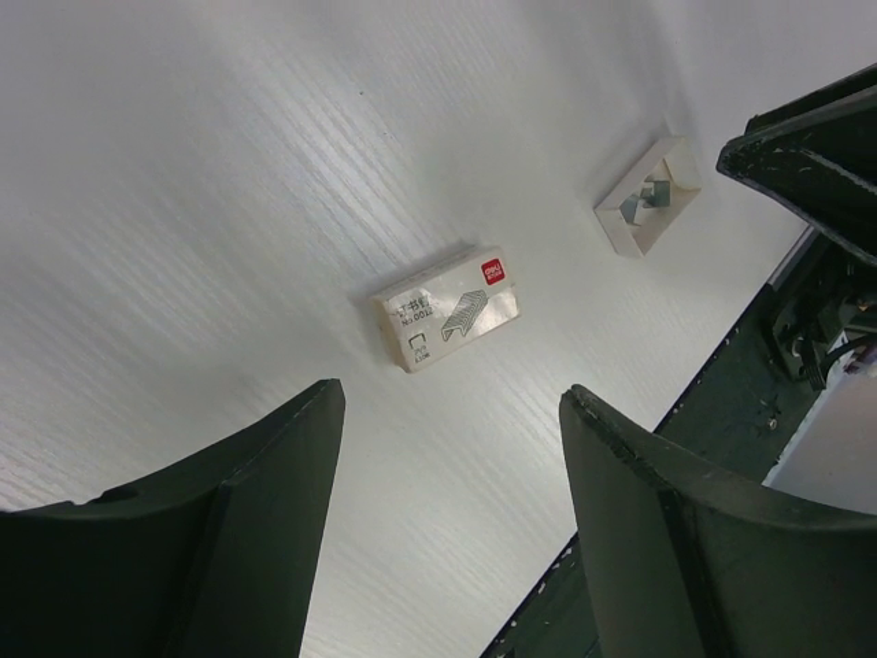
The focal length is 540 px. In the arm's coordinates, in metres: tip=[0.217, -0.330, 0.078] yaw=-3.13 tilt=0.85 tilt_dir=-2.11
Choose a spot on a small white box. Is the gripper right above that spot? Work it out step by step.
Small white box: pixel (448, 305)
Where the gripper would land: (365, 356)
Gap right in the picture ≈ 0.026 m
Gap up in the picture ≈ 0.020 m
Picture right, in the arm's axes = (cos(yaw), sin(yaw)) = (cos(-3.13), sin(-3.13)) = (-1.000, -0.012)
Picture up, in the arm's axes = (-sin(yaw), cos(yaw)) = (0.012, -1.000)
Move = gap right × picture right + gap up × picture up = 0.026 × (-1.000, -0.012) + 0.020 × (0.012, -1.000) = (-0.026, -0.020) m
Target = tip + move = (0.217, -0.330) + (-0.026, -0.020) = (0.191, -0.350) m
Distance to move = √((-0.026)² + (-0.020)²) = 0.033 m
Lined up (within 0.02 m)? 0.033 ≥ 0.02, so no
